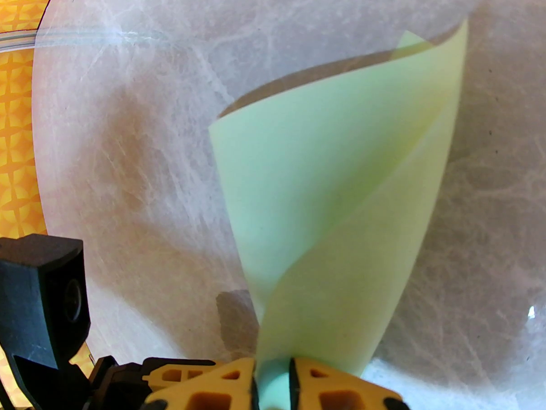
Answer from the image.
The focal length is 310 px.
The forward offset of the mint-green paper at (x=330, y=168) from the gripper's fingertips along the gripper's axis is 25 mm.
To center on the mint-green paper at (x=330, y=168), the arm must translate right.
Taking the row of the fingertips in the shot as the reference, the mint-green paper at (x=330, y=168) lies above it.
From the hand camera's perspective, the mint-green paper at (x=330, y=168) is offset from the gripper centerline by 55 mm up.
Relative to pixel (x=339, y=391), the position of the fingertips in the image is higher.
